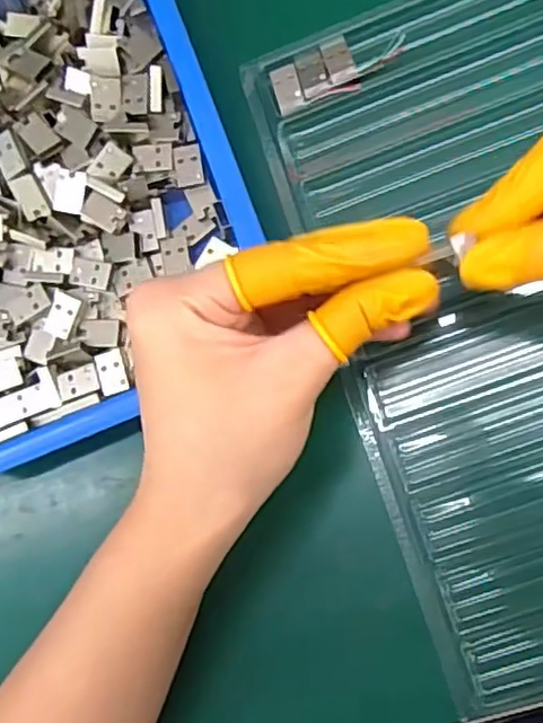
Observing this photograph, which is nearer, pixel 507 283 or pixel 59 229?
pixel 507 283

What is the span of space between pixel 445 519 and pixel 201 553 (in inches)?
4.00

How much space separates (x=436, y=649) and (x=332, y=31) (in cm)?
26.8

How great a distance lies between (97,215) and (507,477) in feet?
0.68

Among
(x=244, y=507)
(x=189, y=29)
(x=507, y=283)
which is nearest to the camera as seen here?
(x=507, y=283)

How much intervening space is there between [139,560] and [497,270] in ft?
0.48

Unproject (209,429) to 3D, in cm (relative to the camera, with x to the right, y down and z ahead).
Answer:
(-1.8, 2.1, 20.6)

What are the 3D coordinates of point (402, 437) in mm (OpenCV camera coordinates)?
(55, 32, 268)

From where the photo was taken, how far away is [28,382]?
29.9 centimetres

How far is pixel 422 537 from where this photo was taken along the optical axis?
10.16 inches

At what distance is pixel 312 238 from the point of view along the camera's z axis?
7.91 inches

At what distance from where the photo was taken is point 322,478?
0.27 metres

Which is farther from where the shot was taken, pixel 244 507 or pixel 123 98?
pixel 123 98

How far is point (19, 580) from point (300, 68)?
25.5cm

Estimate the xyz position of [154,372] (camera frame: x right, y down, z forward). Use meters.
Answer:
(-0.035, 0.004, 0.210)

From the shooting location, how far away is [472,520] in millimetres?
262

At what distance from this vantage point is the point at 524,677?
0.24m

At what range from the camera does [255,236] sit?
10.69 inches

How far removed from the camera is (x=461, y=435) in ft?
0.88

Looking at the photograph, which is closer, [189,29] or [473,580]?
[473,580]

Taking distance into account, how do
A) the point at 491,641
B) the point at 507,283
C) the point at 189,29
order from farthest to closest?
1. the point at 189,29
2. the point at 491,641
3. the point at 507,283

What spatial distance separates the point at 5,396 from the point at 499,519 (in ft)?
0.70

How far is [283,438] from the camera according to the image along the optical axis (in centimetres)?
21.4
